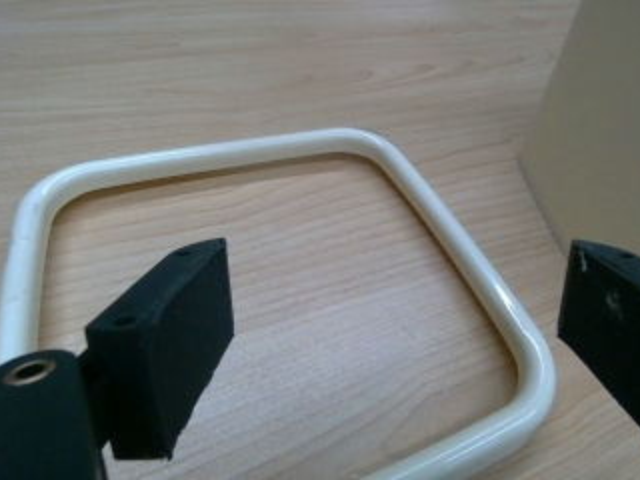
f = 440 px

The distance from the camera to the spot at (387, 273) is 17.5 centimetres.
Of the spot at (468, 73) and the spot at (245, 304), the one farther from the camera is the spot at (468, 73).
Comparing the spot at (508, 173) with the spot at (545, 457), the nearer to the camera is the spot at (545, 457).
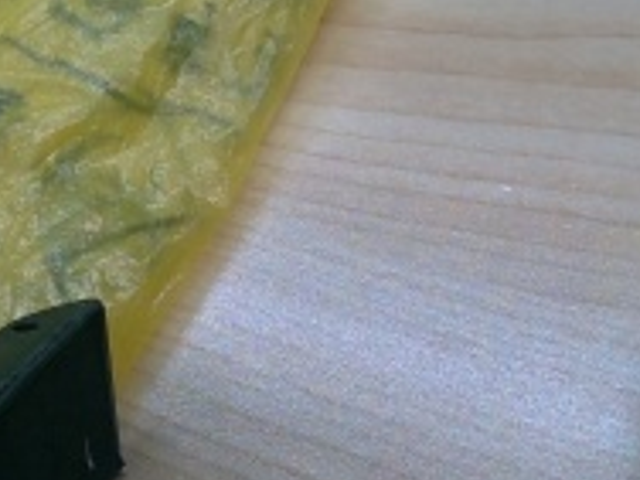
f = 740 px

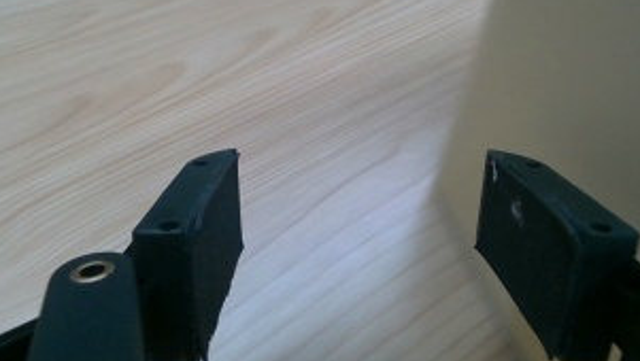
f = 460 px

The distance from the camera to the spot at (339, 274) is 14.9 centimetres.
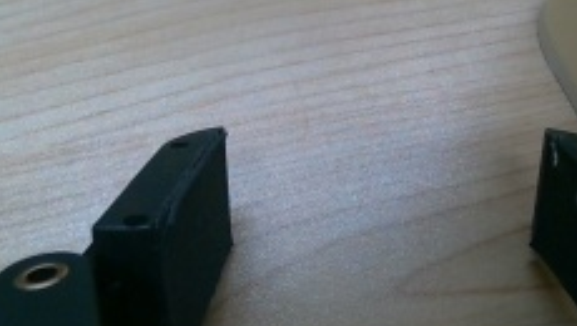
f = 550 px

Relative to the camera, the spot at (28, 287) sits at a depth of 6.6 centimetres.
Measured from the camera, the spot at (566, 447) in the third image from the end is 9.7 centimetres away.
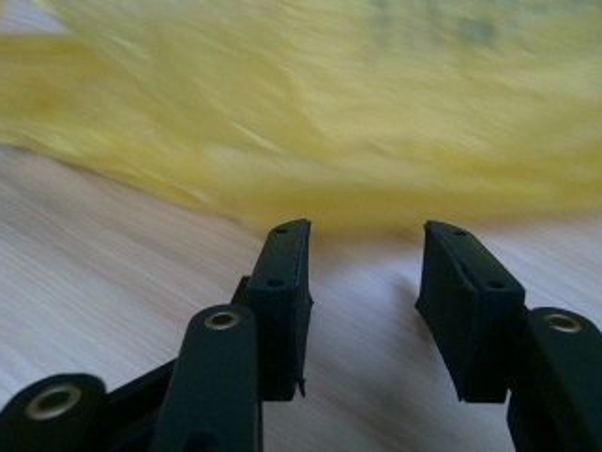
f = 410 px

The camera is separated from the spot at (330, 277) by 13.3 centimetres.
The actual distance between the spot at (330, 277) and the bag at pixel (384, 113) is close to 7.0 centimetres.
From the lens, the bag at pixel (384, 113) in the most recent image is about 15.8 centimetres away.
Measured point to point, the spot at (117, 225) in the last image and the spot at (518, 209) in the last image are 14.2 centimetres apart.
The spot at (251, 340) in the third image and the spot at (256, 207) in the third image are 4.7 centimetres apart.
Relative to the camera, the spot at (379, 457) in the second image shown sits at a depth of 9.7 centimetres.
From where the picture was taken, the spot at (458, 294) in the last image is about 7.7 centimetres away.
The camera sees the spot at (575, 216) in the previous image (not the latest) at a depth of 7.8 centimetres.
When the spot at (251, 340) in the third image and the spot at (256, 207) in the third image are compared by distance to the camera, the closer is the spot at (251, 340) in the third image.
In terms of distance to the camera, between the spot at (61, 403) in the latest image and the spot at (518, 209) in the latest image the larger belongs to the spot at (518, 209) in the latest image.
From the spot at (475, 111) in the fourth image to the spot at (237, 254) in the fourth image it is 6.2 centimetres.
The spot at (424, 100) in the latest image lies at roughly 15.9 centimetres from the camera.
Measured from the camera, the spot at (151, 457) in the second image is 9.9 centimetres away.
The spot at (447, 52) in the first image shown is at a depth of 32.5 centimetres.
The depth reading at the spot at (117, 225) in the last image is 15.9 centimetres.
